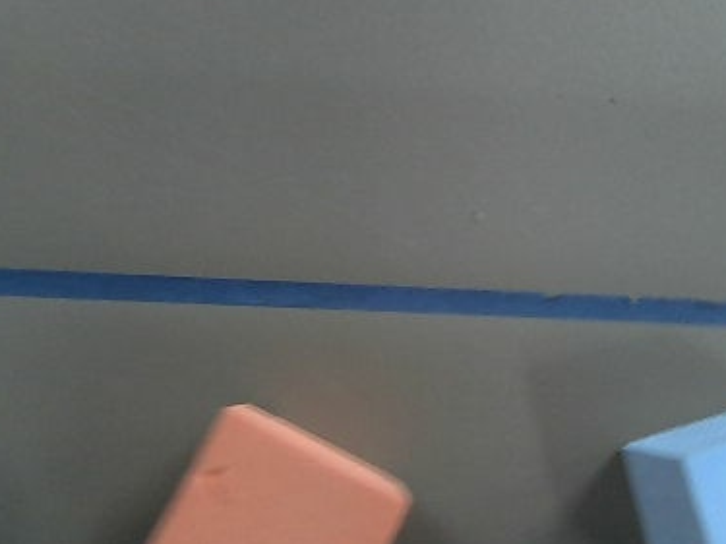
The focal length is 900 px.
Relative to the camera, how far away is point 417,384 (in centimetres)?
33.0

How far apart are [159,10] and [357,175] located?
0.316 ft

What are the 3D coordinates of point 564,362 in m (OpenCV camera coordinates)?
(0.075, 0.034, 0.332)

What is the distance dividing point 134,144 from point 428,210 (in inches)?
4.37

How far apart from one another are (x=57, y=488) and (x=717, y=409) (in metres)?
0.242

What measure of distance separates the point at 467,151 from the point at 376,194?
3.8 cm

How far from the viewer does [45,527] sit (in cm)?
32.1

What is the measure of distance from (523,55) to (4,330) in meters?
0.217

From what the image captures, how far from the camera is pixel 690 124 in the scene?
343 mm

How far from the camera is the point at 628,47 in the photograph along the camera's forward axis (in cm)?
34.5

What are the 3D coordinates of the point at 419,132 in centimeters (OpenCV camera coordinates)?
(2.1, -5.3, 33.9)

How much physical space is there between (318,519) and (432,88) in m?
0.166

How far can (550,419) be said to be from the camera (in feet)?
1.083

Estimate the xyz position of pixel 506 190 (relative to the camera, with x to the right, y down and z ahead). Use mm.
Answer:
(54, -31, 338)

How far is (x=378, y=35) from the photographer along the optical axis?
34.2 centimetres

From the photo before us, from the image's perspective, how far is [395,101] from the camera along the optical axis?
1.116 feet

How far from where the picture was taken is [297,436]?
0.900 feet

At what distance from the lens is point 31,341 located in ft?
1.073
